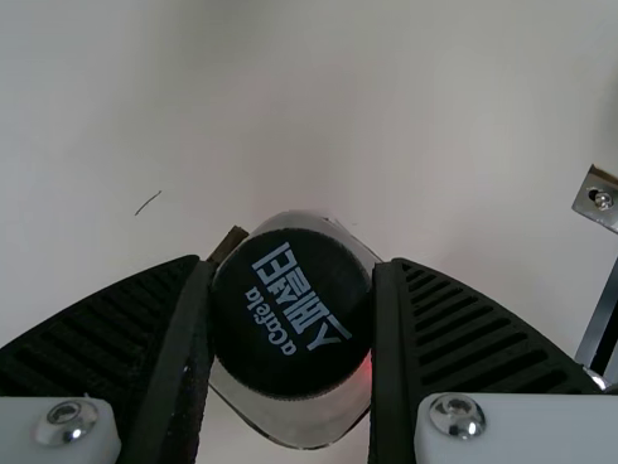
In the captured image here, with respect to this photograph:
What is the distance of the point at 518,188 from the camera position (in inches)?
12.86

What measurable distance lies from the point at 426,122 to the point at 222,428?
23.7 centimetres

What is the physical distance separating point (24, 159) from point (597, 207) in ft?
1.273

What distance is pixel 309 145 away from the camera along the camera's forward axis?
13.27 inches

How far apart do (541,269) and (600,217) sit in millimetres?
58

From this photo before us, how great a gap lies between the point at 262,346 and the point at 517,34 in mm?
350

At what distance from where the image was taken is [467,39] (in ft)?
1.191

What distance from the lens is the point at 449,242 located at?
0.316m

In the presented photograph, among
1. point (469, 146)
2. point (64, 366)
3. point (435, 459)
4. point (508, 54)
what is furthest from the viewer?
point (508, 54)

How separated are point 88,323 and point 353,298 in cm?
5.7

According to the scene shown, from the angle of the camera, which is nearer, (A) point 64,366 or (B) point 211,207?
(A) point 64,366

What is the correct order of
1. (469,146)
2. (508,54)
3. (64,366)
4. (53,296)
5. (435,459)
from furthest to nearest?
(508,54)
(469,146)
(53,296)
(64,366)
(435,459)

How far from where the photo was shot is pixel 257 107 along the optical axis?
1.136 ft

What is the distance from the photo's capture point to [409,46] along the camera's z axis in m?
0.361

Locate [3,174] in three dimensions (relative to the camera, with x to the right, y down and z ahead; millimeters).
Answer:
(-203, -38, 333)

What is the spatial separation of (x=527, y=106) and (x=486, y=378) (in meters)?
0.315

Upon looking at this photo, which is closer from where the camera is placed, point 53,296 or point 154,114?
point 53,296

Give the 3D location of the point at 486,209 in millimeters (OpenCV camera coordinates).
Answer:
(118, -15, 322)

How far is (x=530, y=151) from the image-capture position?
33.5 cm

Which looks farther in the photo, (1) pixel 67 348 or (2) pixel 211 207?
(2) pixel 211 207

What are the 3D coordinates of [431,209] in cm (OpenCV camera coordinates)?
(8.1, -1.5, 32.2)

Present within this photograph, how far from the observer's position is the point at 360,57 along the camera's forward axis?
35.9 centimetres

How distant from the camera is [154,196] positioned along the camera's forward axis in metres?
0.327
